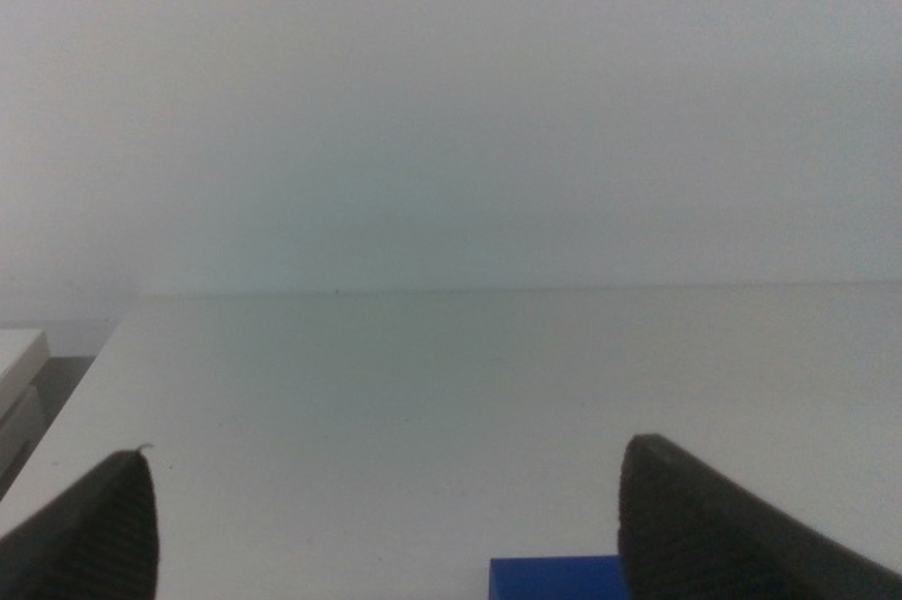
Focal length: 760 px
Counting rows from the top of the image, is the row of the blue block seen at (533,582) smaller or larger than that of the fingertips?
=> The row number is larger for the blue block seen at (533,582).
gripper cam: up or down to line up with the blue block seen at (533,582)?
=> Down in the wrist-cam view.
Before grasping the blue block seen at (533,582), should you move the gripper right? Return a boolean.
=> true
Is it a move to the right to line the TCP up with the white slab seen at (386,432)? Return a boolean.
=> true
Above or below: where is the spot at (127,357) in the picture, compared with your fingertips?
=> In the picture, the spot at (127,357) is above the fingertips.
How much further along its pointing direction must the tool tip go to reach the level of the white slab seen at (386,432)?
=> 310 millimetres from the fingertips.
